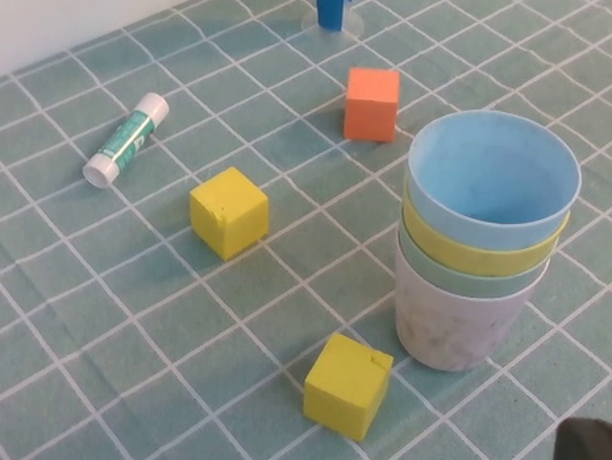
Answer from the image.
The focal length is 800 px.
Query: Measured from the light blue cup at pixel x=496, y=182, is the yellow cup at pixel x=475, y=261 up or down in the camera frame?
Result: Down
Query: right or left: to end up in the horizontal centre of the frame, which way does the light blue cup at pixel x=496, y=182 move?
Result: Left
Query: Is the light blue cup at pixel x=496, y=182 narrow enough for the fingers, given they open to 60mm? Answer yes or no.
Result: No
